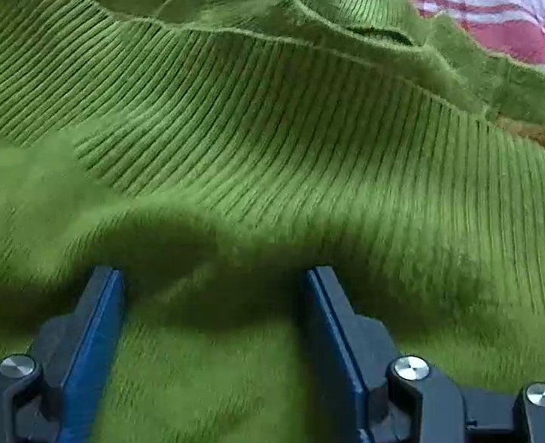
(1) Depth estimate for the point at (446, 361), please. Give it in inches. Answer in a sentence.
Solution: From where the picture was taken, the point at (446, 361) is about 4.3 in away.
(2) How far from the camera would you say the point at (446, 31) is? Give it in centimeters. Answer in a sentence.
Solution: The camera is separated from the point at (446, 31) by 18.8 cm.
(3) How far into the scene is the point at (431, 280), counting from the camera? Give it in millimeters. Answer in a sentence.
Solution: Measured from the camera, the point at (431, 280) is 117 mm away.
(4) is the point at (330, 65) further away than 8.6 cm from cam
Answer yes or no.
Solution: Yes.
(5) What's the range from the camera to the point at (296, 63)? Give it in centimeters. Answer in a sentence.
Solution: From the viewpoint of this photo, the point at (296, 63) is 15.2 cm away.
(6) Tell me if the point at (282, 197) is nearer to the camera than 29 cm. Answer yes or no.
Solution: Yes.
